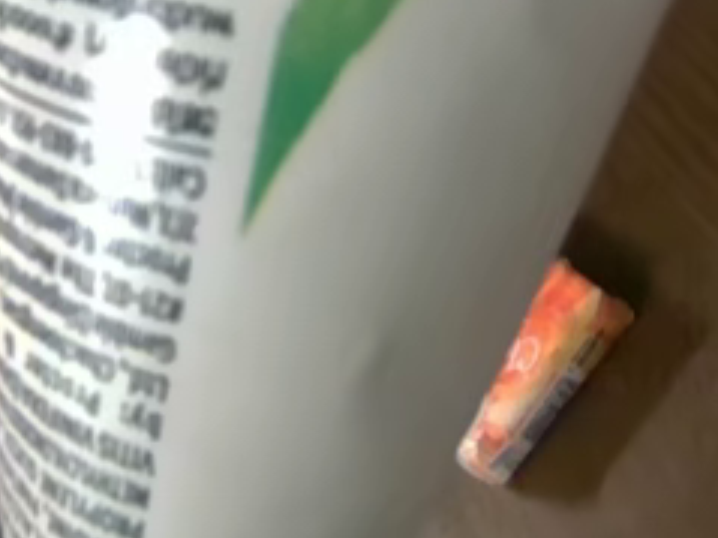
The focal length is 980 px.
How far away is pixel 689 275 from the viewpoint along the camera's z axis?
360 millimetres

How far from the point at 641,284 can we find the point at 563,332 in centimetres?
3.9

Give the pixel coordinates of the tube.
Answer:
[235, 76]

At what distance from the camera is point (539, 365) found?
0.352 m

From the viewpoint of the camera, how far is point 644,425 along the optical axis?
0.346m

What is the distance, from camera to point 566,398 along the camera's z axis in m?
0.367

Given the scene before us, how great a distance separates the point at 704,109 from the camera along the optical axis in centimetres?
38.5

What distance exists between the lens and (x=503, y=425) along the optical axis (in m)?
0.355

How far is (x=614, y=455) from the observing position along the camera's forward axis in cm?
34.8

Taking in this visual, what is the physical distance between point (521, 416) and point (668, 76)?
0.147m

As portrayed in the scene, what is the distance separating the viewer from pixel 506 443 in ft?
1.170

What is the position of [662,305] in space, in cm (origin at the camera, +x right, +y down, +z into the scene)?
(9.8, 1.1, 36.1)

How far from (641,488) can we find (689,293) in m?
0.067

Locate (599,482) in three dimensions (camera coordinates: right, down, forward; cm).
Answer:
(7.4, 6.7, 34.7)
